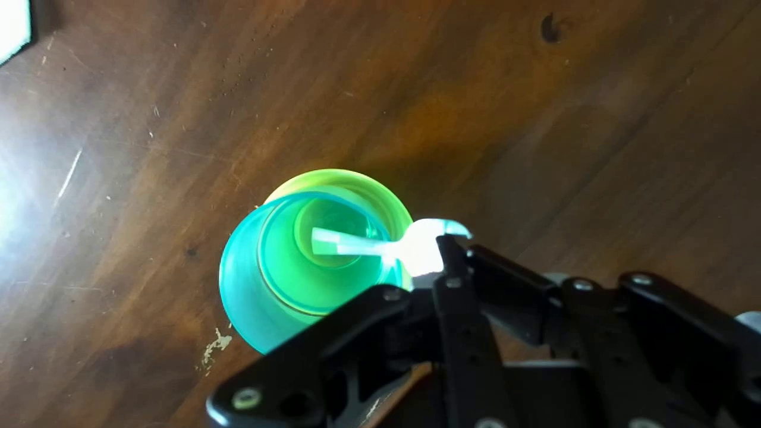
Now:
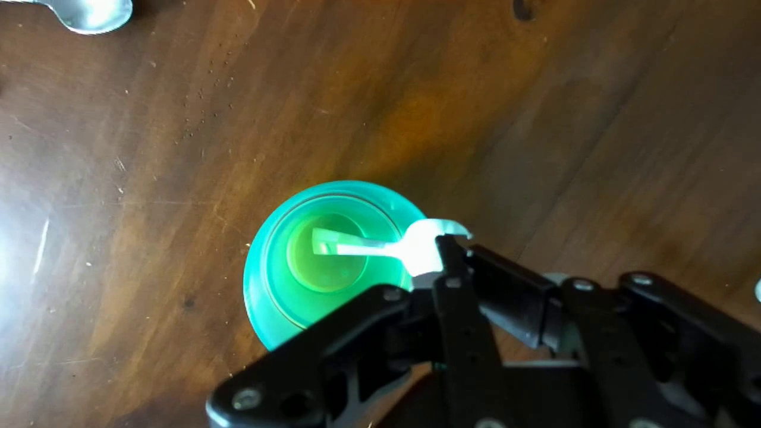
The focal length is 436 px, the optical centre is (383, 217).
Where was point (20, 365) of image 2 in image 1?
[26, 282]
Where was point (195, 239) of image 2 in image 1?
[209, 192]
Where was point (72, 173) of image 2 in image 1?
[111, 111]
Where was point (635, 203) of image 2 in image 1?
[630, 233]
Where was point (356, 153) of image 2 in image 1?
[372, 138]
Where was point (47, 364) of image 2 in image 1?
[51, 285]
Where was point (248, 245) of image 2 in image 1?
[257, 207]
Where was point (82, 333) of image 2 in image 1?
[89, 261]
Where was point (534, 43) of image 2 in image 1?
[556, 63]
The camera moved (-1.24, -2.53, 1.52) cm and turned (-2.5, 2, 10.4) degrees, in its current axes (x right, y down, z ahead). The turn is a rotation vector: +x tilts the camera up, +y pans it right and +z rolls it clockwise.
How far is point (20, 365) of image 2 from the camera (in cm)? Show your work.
In image 1: (26, 282)
Lens distortion: small
Without the rotation = (26, 282) rotated by (2.5, -2, -10.4) degrees = (20, 330)
Shift in y = 330 - 365 = -35 px
Pixels from centre = 330 - 217 = 113 px
Depth = (focal length · move down - pixels from centre · move ahead) / shift = (436 · (-2.53) - 113 · 1.52) / (-35) = (-1103.08 - 171.76) / (-35) = -1274.84 / (-35) = 36.4 cm
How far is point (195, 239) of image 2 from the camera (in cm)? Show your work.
In image 1: (209, 192)
Lens distortion: small
Without the rotation = (209, 192) rotated by (2.5, -2, -10.4) degrees = (187, 206)
Shift in y = 206 - 239 = -33 px
Pixels from centre = 206 - 217 = -11 px
Depth = (focal length · move down - pixels from centre · move ahead) / shift = (436 · (-2.53) - (-11) · 1.52) / (-33) = (-1103.08 - (-16.72)) / (-33) = -1086.36 / (-33) = 32.9 cm
